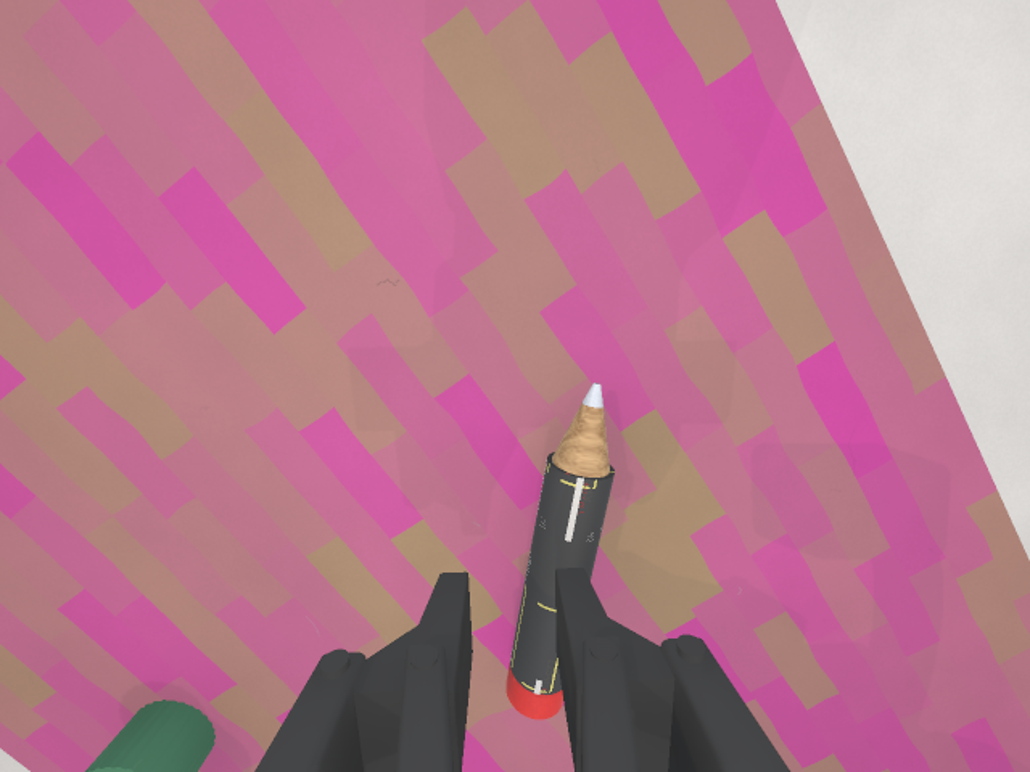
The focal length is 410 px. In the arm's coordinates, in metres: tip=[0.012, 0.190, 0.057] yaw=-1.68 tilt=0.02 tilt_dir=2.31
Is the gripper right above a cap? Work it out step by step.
Cap: at (160, 740)
Going straight down, the gripper lands at: (512, 541)
Offset right in the picture ~ -0.110 m
Offset up in the picture ~ -0.058 m
Picture right, in the arm's axes = (cos(yaw), sin(yaw)) = (cos(-1.68), sin(-1.68)) = (-0.109, -0.994)
Picture up, in the arm's axes = (-sin(yaw), cos(yaw)) = (0.994, -0.109)
Move = offset right * picture right + offset up * picture up = -0.110 * (-0.109, -0.994) + (-0.058) * (0.994, -0.109) = (-0.046, 0.116) m
Target = tip + move = (0.012, 0.190) + (-0.046, 0.116) = (-0.034, 0.306) m
Distance to move = sqrt((-0.046)**2 + 0.116**2) = 0.125 m
Lined up (within 0.02 m)? 0.125 >= 0.02, so no
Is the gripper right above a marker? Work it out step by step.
Marker: at (559, 546)
Going straight down, the gripper lands at: (512, 541)
Offset right in the picture ~ 0.012 m
Offset up in the picture ~ 0.010 m
Picture right, in the arm's axes = (cos(yaw), sin(yaw)) = (cos(-1.68), sin(-1.68)) = (-0.109, -0.994)
Picture up, in the arm's axes = (-sin(yaw), cos(yaw)) = (0.994, -0.109)
Move = offset right * picture right + offset up * picture up = 0.012 * (-0.109, -0.994) + 0.010 * (0.994, -0.109) = (0.009, -0.013) m
Target = tip + move = (0.012, 0.190) + (0.009, -0.013) = (0.021, 0.177) m
Distance to move = sqrt(0.009**2 + (-0.013)**2) = 0.016 m
Lined up (within 0.02 m)? 0.016 < 0.02, so yes
